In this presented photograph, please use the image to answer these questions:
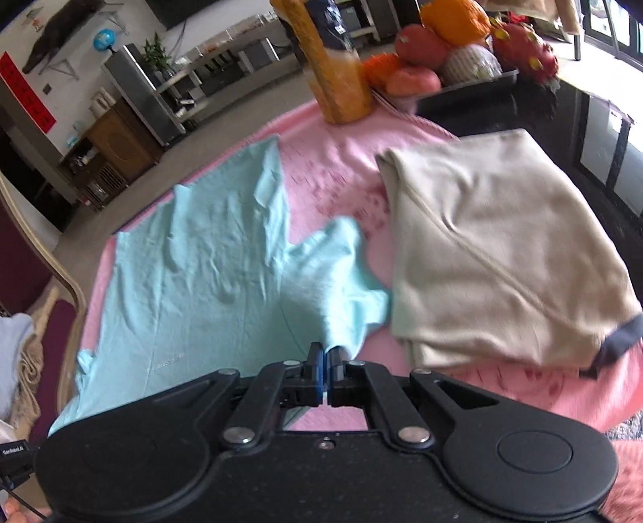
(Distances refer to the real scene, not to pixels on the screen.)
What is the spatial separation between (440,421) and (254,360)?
0.693 feet

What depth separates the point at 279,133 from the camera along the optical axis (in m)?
0.477

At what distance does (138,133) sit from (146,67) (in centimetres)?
51.8

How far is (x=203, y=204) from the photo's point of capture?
43.4cm

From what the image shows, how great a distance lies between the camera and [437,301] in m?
0.205

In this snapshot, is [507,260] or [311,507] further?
[507,260]

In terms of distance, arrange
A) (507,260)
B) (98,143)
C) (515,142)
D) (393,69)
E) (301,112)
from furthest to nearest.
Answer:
(98,143)
(301,112)
(393,69)
(515,142)
(507,260)

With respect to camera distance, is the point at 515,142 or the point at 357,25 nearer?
the point at 515,142

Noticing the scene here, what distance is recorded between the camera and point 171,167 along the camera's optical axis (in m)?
1.674

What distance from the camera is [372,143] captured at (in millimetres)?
372

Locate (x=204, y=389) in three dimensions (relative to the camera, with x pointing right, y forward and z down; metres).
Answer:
(-0.036, 0.077, 0.033)

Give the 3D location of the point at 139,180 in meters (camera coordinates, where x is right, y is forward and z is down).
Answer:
(-1.438, 1.855, -0.729)

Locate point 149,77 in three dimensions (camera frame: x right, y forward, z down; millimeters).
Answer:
(-1282, 1493, -1435)

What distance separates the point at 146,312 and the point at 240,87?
2.071m

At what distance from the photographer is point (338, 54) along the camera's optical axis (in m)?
0.328

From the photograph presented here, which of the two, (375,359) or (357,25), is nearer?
(375,359)

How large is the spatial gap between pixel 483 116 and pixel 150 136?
7.579ft

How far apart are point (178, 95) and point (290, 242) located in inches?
86.35

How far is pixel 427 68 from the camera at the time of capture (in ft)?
1.113

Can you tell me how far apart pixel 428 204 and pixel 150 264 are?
1.325ft

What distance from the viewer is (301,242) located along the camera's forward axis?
30.8cm

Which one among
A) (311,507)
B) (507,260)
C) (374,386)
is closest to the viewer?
(311,507)

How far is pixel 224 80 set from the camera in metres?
1.730
